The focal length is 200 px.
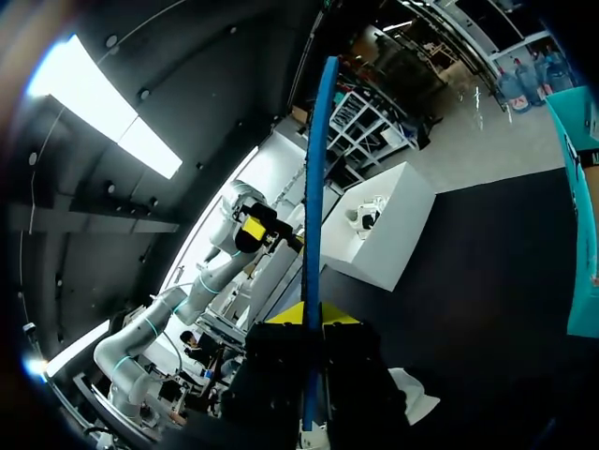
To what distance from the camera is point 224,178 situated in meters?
4.36

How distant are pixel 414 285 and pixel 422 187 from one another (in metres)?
0.26

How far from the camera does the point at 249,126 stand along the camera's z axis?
4577mm

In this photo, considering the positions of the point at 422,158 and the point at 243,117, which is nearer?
the point at 422,158

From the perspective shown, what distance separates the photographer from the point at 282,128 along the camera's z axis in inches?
184.60

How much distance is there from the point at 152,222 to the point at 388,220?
13.130 ft

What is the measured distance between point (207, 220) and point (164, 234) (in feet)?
4.39

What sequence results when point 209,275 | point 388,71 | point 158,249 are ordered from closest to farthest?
1. point 209,275
2. point 388,71
3. point 158,249

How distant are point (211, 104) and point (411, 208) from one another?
394.6 centimetres

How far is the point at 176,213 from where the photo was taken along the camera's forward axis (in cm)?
407.1

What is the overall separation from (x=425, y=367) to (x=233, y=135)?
5.49 metres

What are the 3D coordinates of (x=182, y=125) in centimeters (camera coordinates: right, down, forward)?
(-228.4, -182.7, 247.8)

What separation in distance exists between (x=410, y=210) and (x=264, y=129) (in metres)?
5.13

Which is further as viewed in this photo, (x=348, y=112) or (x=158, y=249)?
(x=158, y=249)

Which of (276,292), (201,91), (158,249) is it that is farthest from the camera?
(158,249)

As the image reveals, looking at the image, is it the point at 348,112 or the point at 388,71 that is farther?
the point at 388,71

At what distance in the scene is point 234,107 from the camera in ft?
11.57

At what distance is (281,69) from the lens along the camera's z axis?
2851mm

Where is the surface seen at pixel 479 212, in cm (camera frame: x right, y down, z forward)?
(35.5, -3.9, 30.9)

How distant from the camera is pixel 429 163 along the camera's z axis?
2.12 meters

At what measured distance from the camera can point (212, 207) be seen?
4.33 metres

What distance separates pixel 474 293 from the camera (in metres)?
0.24

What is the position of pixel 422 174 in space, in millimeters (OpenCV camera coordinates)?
(1364, -699, 2130)
